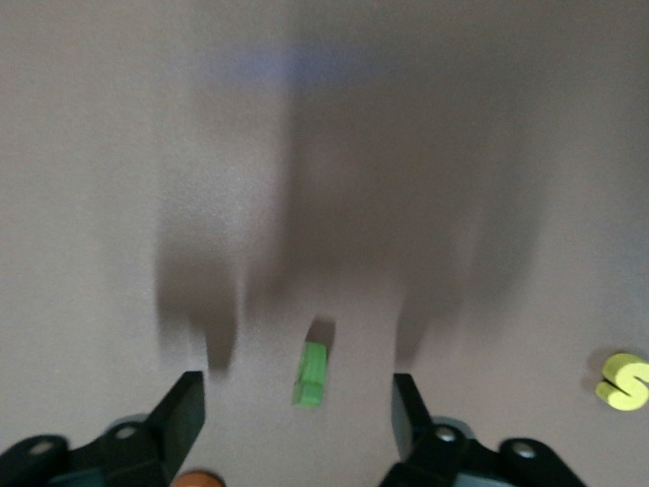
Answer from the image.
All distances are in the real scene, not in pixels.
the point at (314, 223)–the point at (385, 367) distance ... 7.1cm
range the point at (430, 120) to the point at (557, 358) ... 12.1cm
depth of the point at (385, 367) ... 17.2cm
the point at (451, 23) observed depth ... 14.2cm
